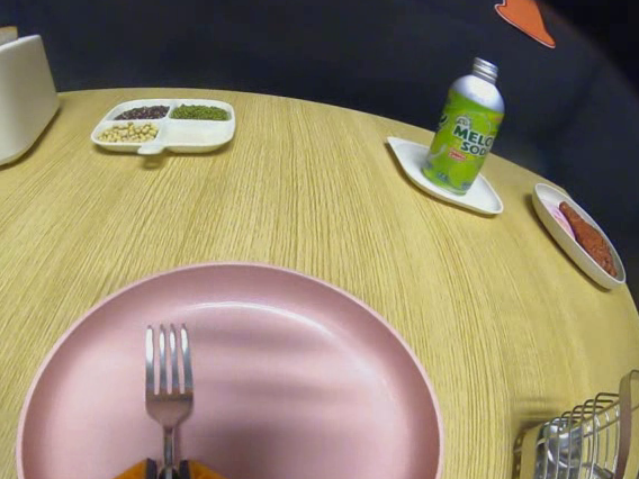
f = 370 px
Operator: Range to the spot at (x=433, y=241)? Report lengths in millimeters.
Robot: 328 mm
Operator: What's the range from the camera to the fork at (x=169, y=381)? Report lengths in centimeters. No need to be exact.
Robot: 15 cm
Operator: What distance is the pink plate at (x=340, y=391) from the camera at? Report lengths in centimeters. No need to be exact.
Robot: 18 cm
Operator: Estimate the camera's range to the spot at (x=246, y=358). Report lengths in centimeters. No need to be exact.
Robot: 18 cm
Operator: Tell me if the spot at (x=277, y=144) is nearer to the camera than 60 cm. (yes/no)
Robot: Yes
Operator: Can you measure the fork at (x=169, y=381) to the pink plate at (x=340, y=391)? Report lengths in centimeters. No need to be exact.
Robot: 9 cm
